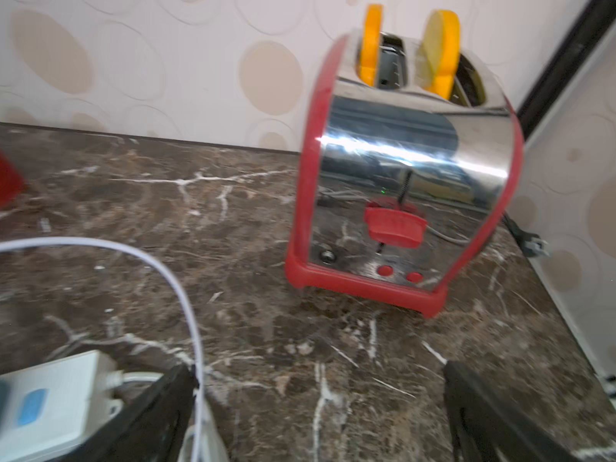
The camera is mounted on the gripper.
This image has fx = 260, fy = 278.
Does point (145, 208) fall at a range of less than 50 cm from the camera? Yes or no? Yes.
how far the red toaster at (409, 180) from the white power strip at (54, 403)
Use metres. 0.30
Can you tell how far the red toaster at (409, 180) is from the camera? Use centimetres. 18
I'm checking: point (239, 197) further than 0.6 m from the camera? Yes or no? No.
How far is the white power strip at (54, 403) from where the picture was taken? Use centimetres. 20
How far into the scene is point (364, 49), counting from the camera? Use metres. 0.21
